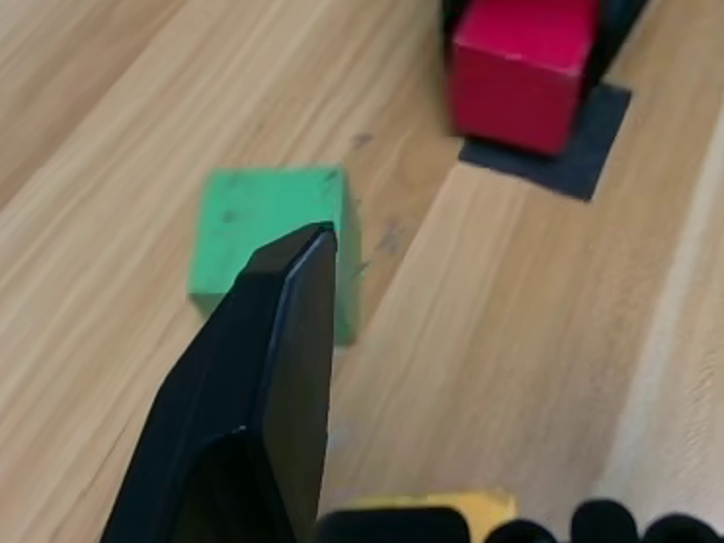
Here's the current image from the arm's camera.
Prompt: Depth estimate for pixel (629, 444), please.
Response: about 8.3 in

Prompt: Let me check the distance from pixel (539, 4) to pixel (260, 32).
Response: about 4.8 in

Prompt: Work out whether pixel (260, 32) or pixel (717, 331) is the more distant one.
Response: pixel (260, 32)

